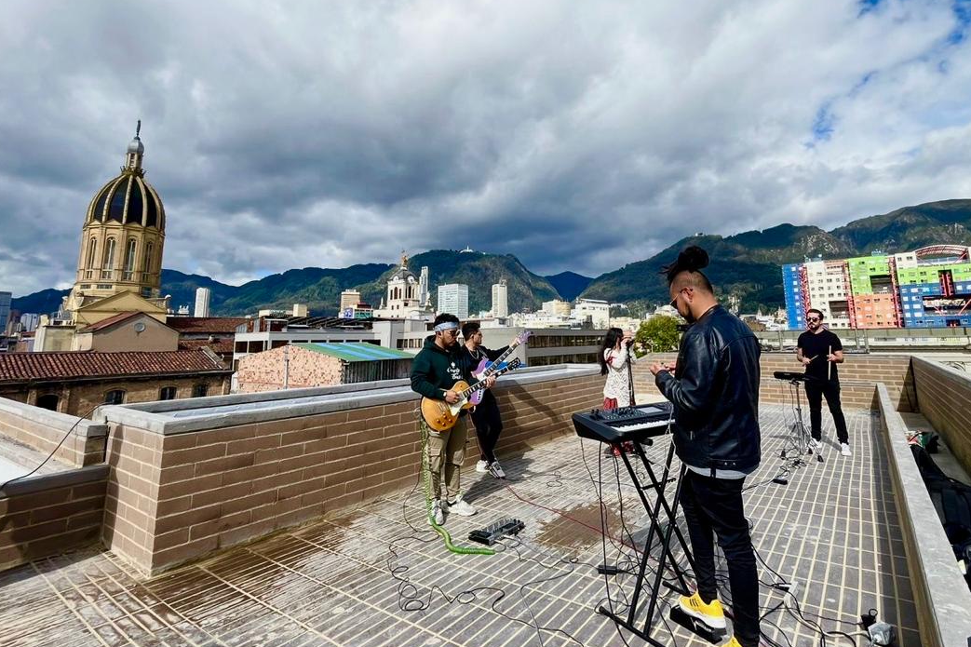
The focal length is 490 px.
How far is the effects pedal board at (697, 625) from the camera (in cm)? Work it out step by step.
Edges: (669, 611), (722, 639)
Real size: about 34.0 cm
Size in pixels = sqrt((722 - 669)^2 + (639 - 611)^2) = 60 px
Depth = focal length * real size / size in pixels = 490 * 34.0 / 60 = 277.7 cm
